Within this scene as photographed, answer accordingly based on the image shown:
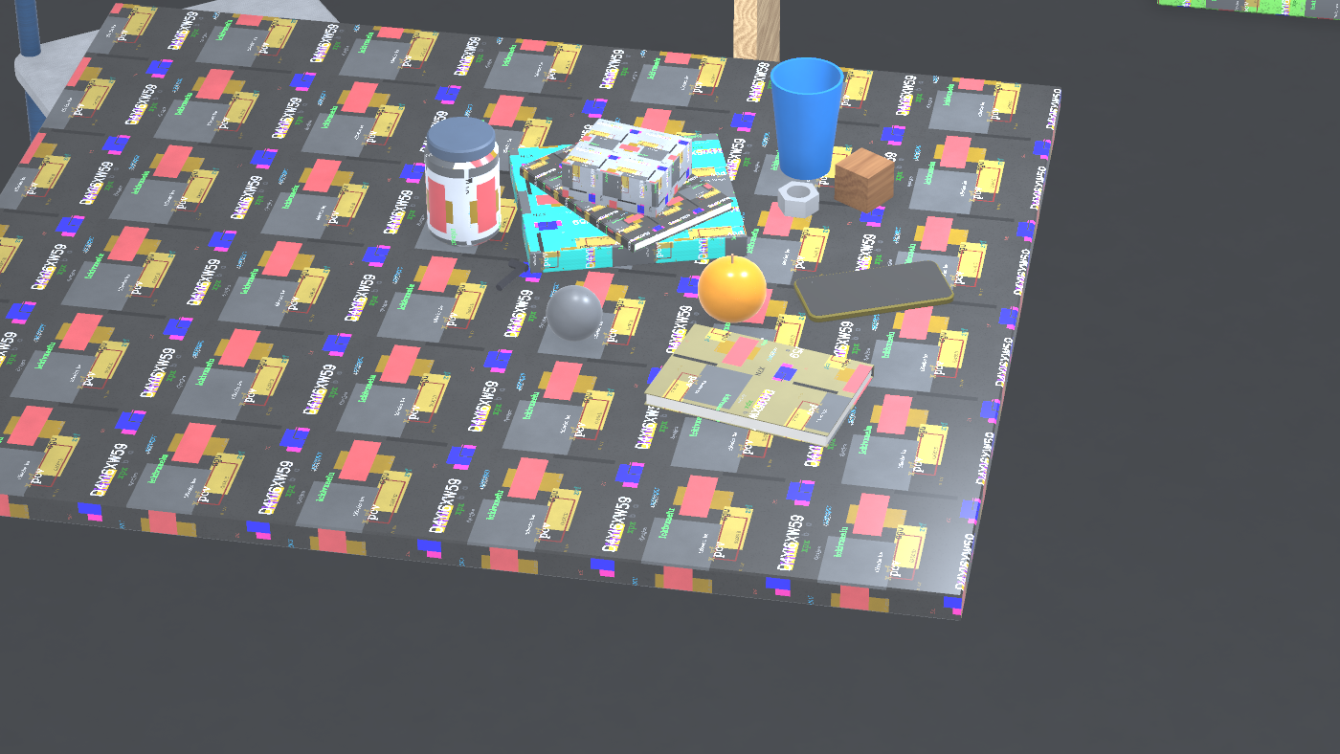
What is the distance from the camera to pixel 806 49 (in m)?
6.28

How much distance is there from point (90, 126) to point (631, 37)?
2112 mm

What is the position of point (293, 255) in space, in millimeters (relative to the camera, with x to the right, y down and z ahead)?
(-392, -126, 4086)

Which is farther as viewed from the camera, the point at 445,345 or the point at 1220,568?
the point at 1220,568

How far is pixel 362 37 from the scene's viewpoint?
4.46 meters

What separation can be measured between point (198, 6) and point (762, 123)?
4.648ft

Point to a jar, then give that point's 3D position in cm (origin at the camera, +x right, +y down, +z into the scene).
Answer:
[462, 182], at (-21.4, -20.1, 404.6)

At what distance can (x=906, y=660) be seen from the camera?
16.434 ft

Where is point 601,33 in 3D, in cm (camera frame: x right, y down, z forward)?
(-11.0, -55.5, 632.7)

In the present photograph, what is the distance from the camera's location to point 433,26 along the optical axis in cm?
634.6

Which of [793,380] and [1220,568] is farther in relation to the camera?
[1220,568]

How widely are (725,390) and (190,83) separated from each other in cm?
85.4

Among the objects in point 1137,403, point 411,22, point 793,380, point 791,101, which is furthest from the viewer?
point 411,22

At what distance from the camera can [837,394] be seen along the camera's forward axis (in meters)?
3.85

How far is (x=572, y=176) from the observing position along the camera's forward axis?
408.9 cm

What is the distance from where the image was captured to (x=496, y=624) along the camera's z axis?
5073 mm

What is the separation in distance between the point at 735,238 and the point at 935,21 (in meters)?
2.35

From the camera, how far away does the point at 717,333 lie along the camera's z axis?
3.94 meters

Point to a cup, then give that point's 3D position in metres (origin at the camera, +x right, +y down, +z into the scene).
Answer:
(806,115), at (0.144, -0.277, 4.148)
